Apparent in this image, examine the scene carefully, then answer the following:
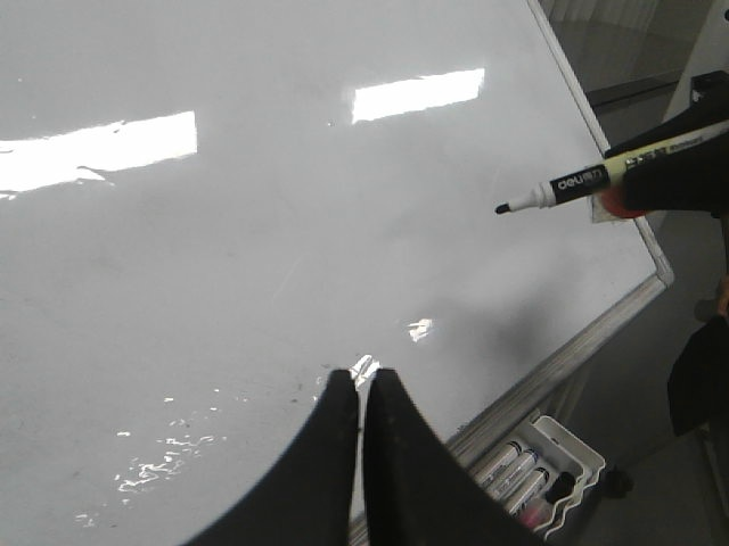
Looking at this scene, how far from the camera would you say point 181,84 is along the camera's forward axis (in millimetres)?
277

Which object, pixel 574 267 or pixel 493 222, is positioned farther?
pixel 574 267

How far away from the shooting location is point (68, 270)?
0.724ft

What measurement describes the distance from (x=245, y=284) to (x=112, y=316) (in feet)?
0.197

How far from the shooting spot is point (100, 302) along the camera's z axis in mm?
224

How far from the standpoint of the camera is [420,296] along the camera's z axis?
1.091 feet

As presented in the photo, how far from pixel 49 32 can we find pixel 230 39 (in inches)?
3.59

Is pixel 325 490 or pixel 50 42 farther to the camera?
pixel 50 42

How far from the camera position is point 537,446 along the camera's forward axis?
551mm

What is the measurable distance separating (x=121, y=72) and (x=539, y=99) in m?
0.373

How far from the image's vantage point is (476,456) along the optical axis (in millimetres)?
325

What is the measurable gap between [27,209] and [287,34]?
18.5cm

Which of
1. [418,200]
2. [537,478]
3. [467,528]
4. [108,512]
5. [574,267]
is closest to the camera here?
[467,528]

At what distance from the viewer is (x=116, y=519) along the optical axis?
20.6 cm

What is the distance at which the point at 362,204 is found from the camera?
0.326 metres

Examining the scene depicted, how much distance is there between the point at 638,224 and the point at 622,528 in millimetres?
1049

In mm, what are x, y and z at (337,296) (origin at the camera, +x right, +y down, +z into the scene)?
(-14, 24, 295)

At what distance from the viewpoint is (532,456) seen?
53.6 centimetres

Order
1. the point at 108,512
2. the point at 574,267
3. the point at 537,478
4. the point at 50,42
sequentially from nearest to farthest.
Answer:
the point at 108,512
the point at 50,42
the point at 574,267
the point at 537,478

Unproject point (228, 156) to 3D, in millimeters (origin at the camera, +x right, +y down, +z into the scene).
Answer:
(-68, -47, 280)

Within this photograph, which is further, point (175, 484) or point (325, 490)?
point (175, 484)

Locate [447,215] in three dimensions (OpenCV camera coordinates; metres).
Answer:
(0.054, -0.023, 0.370)

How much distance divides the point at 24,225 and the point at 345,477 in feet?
0.636
